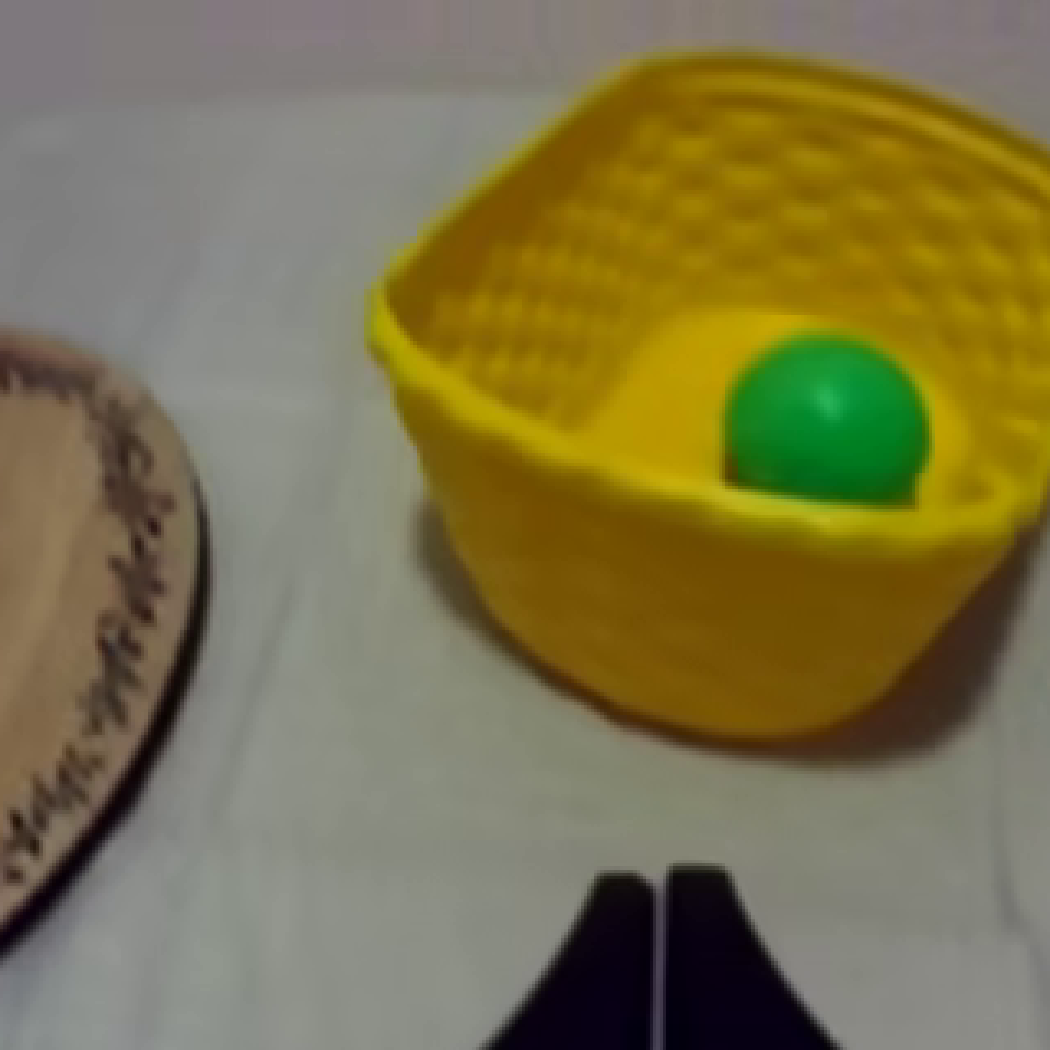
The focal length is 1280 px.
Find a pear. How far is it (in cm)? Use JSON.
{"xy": [825, 421], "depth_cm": 36.4}
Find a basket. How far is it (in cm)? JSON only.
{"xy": [654, 592], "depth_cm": 31.0}
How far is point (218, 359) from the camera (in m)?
0.46
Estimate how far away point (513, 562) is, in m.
0.33
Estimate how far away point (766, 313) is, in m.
0.48
